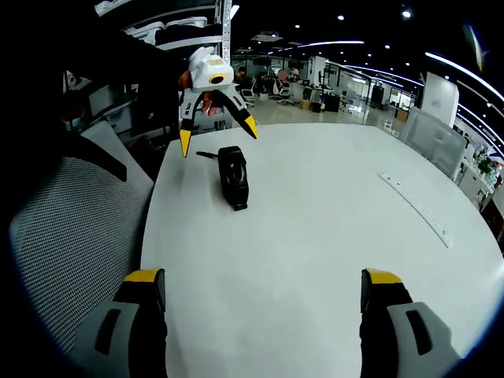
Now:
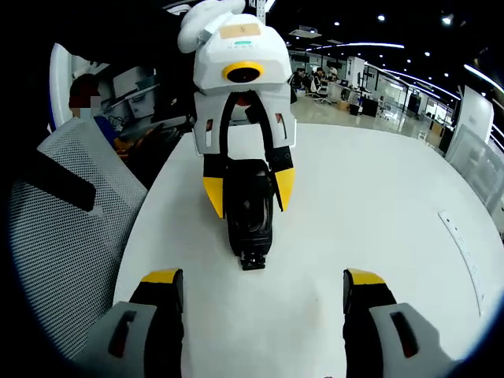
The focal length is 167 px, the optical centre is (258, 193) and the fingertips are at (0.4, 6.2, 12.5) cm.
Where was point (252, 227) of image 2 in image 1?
[236, 178]
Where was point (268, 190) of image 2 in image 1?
[243, 159]
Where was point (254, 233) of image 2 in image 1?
[238, 183]
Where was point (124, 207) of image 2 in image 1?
[139, 194]
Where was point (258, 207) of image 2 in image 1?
[239, 170]
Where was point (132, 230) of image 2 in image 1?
[148, 210]
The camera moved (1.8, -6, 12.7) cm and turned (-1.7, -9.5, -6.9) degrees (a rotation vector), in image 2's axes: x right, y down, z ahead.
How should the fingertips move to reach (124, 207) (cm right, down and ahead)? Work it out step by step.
Same point in image 1: (139, 194)
Lens distortion: too large to triangulate
Estimated depth ≈ 21.5 cm
Right of the camera ≈ -22.4 cm
Down from the camera ≈ 2.4 cm
Offset = (right, down, depth) - fingertips = (-22.4, 2.4, 21.5) - (0.4, 6.2, 12.5) = (-22.8, -3.8, 9.0) cm
Would closing now pinch that exact spot? no
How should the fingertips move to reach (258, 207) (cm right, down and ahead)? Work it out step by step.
Same point in image 1: (239, 170)
Lens distortion: small
Without the rotation = (239, 170) rotated by (1.7, 9.5, 6.9) degrees = (270, 165)
Parallax in y = 165 - 207 = -42 px
Pixels from centre = 165 - 193 = -28 px
Depth = (focal length × move down - pixels from centre × move ahead) / parallax = (167 × (-6) - (-28) × 12.7) / (-42) = (-1002 - (-355.6)) / (-42) = -646.4 / (-42) = 15.4 cm
Right of the camera = (x - centre x) × depth / focal length = (258 - 258) × 15.4 / 167 = 0.0 cm
Down from the camera = (y - centre y) × depth / focal length = (207 - 193) × 15.4 / 167 = 1.3 cm
Offset = (right, down, depth) - fingertips = (0.0, 1.3, 15.4) - (0.4, 6.2, 12.5) = (-0.4, -4.9, 2.9) cm
Would closing now pinch that exact spot? no
